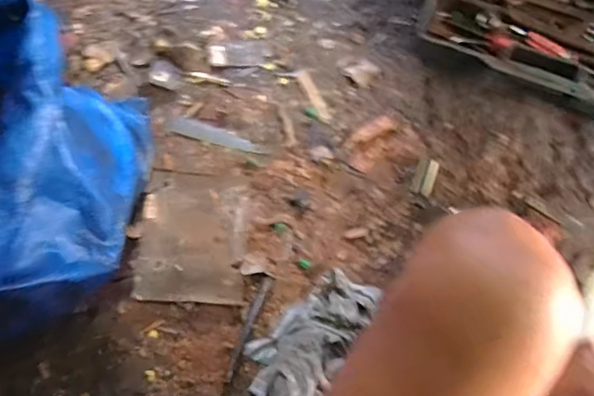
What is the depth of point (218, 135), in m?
0.886
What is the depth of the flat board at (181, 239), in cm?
81.7
